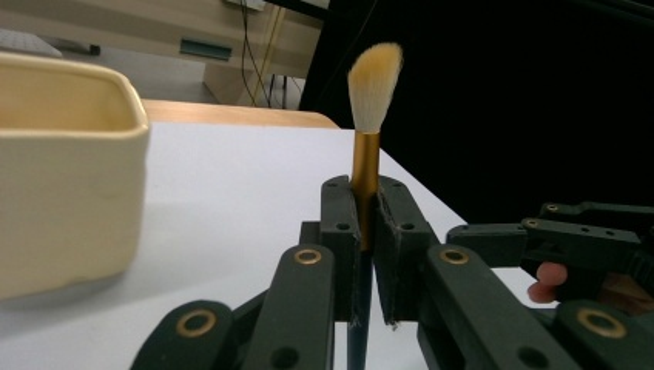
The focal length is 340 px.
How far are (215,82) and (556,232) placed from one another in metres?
1.91

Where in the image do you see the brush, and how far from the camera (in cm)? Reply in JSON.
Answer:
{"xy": [366, 164], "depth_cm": 9.3}

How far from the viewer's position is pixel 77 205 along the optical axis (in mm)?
163

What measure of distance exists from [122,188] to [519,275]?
407 millimetres

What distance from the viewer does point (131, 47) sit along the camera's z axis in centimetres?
120.8

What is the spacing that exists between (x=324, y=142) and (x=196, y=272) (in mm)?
301

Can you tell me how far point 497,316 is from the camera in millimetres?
53

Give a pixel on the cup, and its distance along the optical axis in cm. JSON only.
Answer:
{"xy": [67, 164], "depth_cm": 14.9}

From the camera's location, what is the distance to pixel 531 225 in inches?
6.84

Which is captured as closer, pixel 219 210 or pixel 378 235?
pixel 378 235

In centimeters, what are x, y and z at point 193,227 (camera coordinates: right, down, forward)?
(-10.9, 3.4, 27.3)

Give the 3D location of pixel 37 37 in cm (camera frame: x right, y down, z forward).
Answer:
(-122.4, -62.5, 140.7)

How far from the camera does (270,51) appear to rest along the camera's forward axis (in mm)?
1509

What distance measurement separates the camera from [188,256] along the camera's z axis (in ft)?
0.81

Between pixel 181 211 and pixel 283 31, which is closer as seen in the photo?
pixel 181 211

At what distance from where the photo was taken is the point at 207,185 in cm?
32.1

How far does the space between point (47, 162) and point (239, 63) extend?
1.46 metres

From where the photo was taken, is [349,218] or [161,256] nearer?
[349,218]

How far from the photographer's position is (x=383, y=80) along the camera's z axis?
0.272ft
